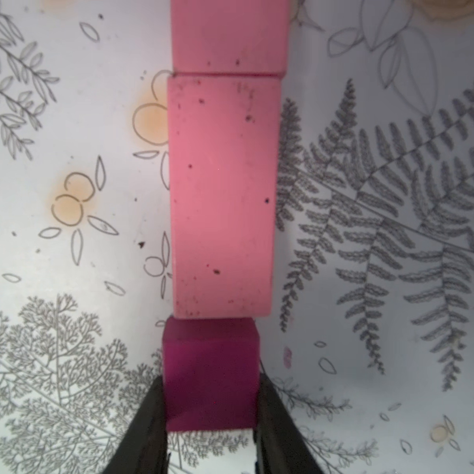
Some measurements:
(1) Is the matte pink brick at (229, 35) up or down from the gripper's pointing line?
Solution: up
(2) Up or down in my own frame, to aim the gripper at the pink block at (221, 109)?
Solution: up
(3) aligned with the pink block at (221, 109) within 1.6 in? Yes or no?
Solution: No.
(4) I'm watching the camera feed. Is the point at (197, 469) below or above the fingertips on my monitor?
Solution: Below.
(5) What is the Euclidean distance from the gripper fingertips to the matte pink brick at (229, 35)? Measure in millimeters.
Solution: 101
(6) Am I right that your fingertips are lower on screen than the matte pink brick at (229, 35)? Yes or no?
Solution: Yes.
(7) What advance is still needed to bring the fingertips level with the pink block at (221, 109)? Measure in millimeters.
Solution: 11
